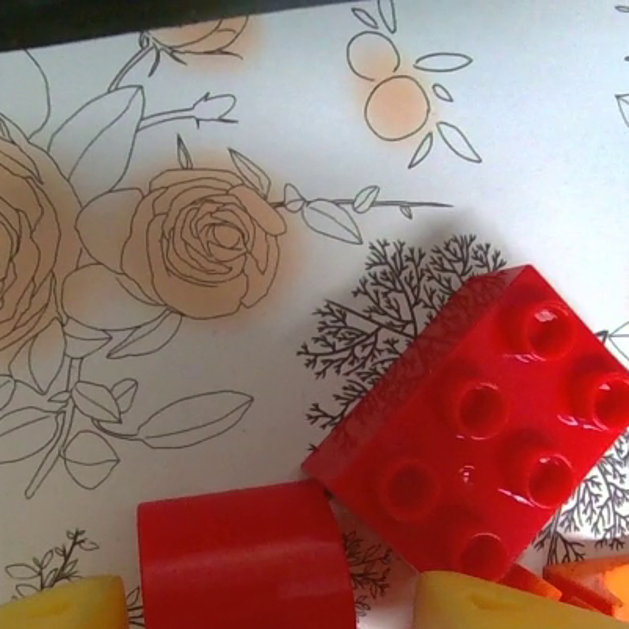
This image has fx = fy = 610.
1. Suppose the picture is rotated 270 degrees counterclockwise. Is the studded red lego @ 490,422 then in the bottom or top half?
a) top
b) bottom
b)
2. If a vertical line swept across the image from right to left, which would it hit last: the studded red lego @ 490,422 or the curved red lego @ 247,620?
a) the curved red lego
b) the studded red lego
a)
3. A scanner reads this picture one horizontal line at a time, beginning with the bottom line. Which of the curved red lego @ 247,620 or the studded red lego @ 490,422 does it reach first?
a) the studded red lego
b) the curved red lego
b)
